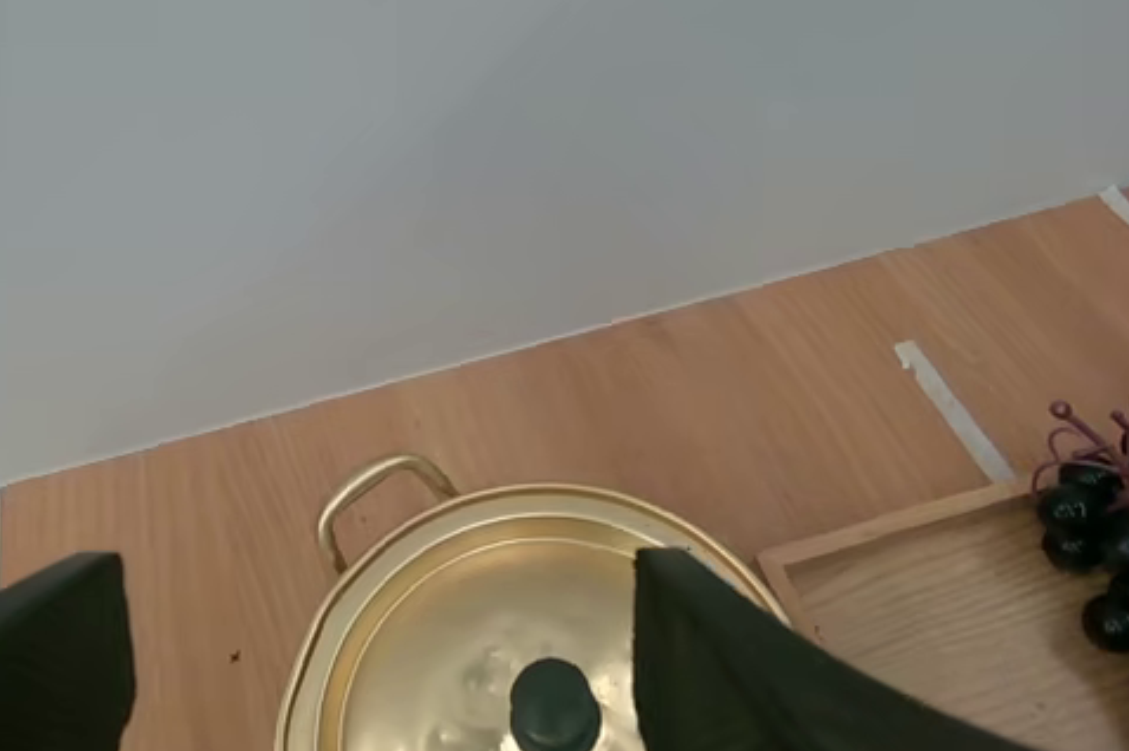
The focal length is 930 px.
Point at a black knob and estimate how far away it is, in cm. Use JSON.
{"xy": [556, 707], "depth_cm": 26.4}
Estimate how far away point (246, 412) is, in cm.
45.5
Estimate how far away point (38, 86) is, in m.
0.293
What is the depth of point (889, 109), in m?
0.416
